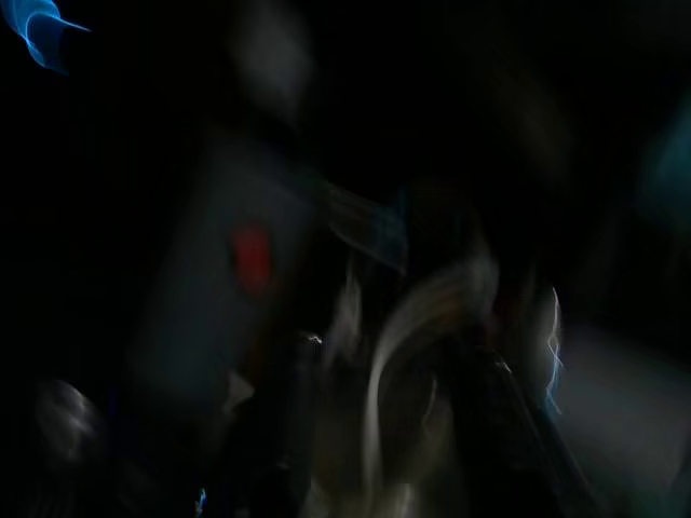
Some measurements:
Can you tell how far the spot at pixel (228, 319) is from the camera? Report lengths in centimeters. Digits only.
39.9
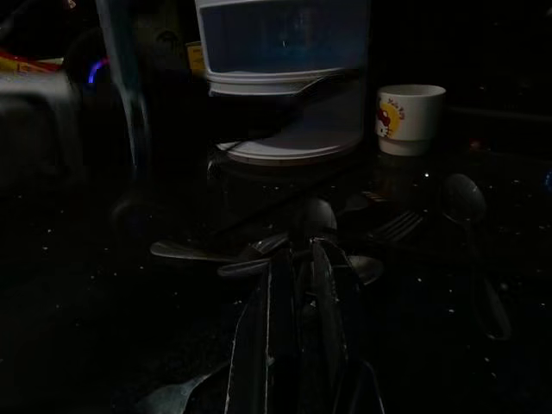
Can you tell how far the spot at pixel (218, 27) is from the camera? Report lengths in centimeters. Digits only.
45.9
